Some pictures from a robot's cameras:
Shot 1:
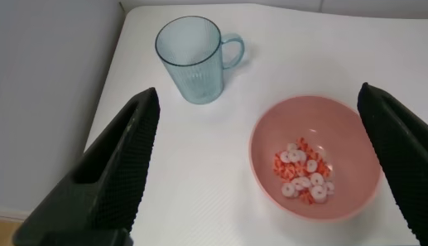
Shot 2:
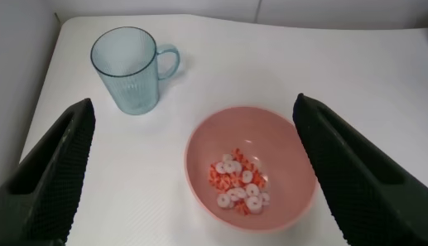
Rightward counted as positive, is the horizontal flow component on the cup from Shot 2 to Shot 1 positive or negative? Positive.
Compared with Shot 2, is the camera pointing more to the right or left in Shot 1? Left.
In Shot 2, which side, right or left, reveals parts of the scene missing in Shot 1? Right.
